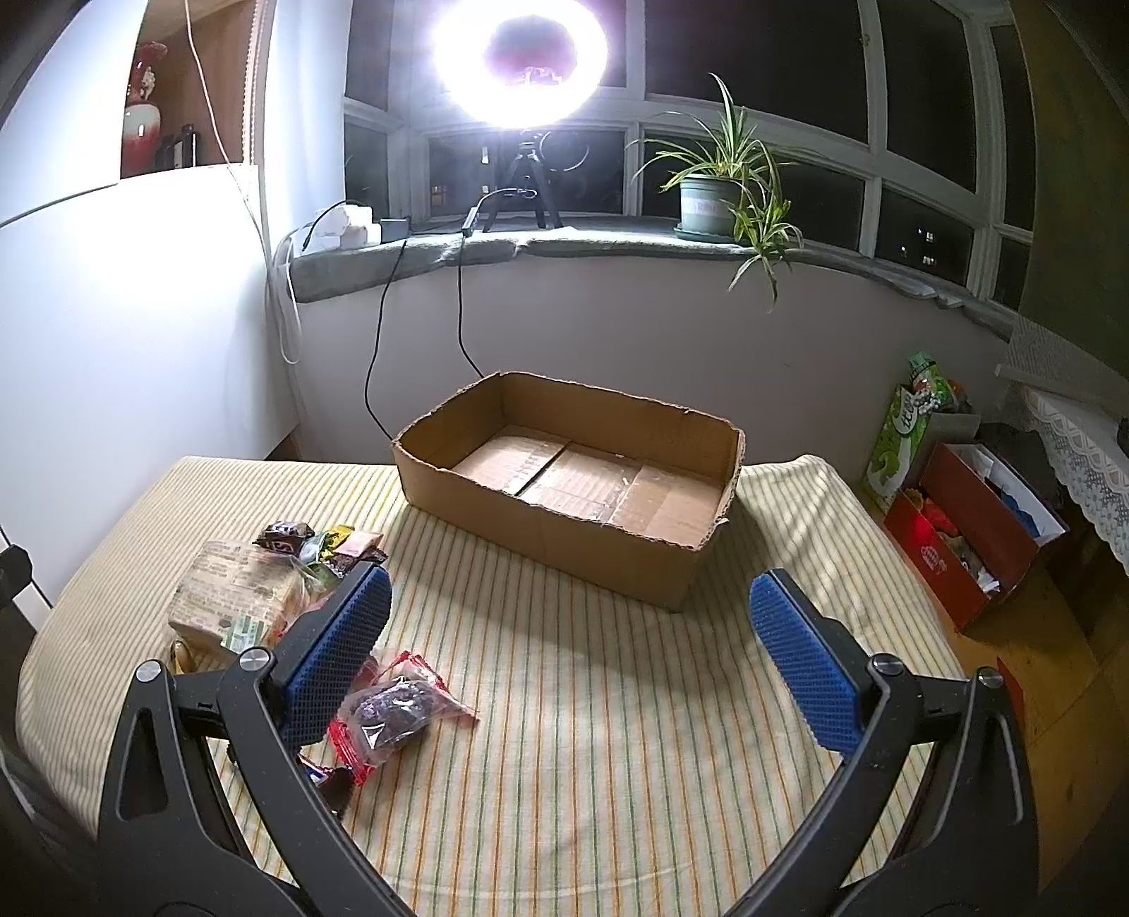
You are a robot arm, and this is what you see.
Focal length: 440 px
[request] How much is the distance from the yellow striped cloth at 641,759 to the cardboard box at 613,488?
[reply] They're about 0.232 m apart.
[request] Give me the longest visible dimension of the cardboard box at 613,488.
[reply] About 0.267 m, I think.
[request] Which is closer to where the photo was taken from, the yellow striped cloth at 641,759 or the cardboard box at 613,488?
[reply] Going with the yellow striped cloth.
